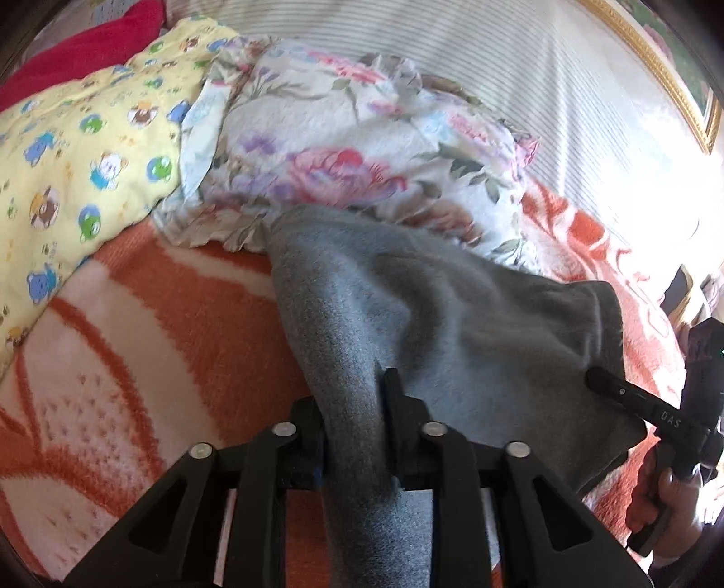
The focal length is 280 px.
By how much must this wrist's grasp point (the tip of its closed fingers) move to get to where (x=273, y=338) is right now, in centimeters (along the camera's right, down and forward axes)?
(-5.9, -1.0, 6.0)

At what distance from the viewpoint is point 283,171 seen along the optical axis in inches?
8.59

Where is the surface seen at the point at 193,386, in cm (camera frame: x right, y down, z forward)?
(-11.0, 5.6, 16.0)

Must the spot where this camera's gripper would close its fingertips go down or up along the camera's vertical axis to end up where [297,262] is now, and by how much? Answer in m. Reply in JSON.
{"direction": "up", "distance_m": 0.058}

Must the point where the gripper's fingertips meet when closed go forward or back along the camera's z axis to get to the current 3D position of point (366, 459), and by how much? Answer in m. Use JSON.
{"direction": "back", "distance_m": 0.053}

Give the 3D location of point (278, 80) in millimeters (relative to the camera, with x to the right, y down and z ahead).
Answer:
(-77, -222, 203)

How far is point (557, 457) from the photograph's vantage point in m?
0.136

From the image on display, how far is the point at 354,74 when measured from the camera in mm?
236

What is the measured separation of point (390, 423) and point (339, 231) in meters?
0.126

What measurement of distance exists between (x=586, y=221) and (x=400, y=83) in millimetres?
437

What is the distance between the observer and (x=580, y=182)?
35.5 centimetres

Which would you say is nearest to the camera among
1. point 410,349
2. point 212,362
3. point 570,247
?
point 410,349

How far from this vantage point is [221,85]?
18.8 cm

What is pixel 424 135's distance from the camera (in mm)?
239

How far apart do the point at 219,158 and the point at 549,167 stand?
48.9 centimetres

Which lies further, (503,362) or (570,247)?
(570,247)

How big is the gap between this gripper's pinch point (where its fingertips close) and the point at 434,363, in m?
0.042

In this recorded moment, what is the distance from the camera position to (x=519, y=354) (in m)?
0.157

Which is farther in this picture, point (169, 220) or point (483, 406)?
point (169, 220)

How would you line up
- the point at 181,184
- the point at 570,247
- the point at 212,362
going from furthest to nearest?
the point at 570,247 > the point at 181,184 > the point at 212,362

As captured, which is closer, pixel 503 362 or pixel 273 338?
pixel 503 362

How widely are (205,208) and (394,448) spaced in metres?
0.255

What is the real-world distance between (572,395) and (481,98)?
1.282 ft

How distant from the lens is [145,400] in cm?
14.5

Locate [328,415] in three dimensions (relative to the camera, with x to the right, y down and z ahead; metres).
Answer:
(-0.009, 0.038, 0.089)

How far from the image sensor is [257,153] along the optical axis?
209mm

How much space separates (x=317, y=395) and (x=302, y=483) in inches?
1.37
